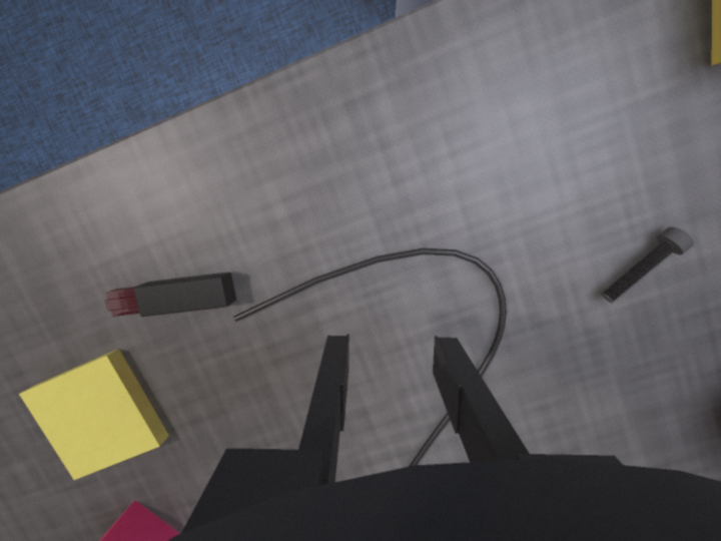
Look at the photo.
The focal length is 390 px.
- image from the wrist: is it up or down to get on the bolt near (667,245)
Use a full sentence.
- To aim directly at the bolt near (667,245), the end effector must shift, in its own camera frame, up.
- Looking at this frame, how far are the fingertips from the plug near (173,296)? Use a full sentence.
- The gap from the gripper tips to the plug near (173,296) is around 10.2 centimeters.
- The tile near (95,415) closer than 30 centimeters to the fingertips? Return a boolean.
- true
